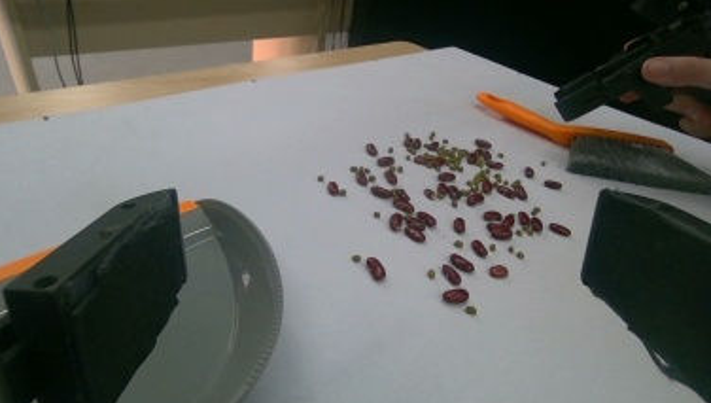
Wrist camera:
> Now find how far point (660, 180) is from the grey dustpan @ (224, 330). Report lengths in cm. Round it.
about 40 cm
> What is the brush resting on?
The brush is resting on the white tabletop.
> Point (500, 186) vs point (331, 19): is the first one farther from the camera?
no
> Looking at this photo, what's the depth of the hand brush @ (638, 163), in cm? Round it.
about 40 cm
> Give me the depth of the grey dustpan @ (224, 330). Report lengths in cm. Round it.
about 19 cm
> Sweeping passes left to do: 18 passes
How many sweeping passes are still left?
18 passes
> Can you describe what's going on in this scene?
Dark red beans and smaller green ones are spread over a white table. A grey dustpan sits on the left and a brush with an orange handle lies on the right. Black gripper jaws show at the edges, and a hand is visible near a black device at the upper right.
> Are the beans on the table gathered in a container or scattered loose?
Scattered loose
